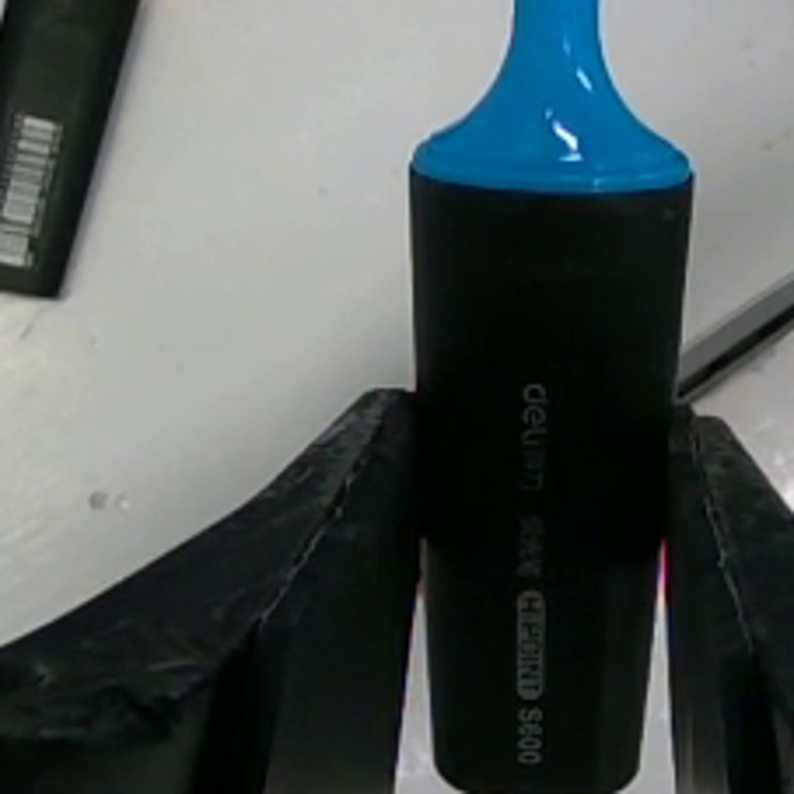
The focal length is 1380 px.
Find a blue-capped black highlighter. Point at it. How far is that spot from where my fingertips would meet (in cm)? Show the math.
Where the fingertips would meet: pixel (542, 439), depth ≈ 14.9 cm
Blue-capped black highlighter: pixel (547, 201), depth ≈ 12.5 cm
Ahead = object depth − fingertip depth = 12.5 − 14.9 = -2.4 cm
Right of the fingertips ≈ 0.1 cm
Down from the fingertips ≈ -2.4 cm
Distance = √(ahead² + right² + down²) = √((-2.4)² + 0.1² + (-2.4)²) = 3.4 cm
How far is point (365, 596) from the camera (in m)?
0.091
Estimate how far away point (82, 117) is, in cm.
30.1
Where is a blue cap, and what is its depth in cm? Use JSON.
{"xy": [547, 131], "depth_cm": 12.6}
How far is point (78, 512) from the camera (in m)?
0.306
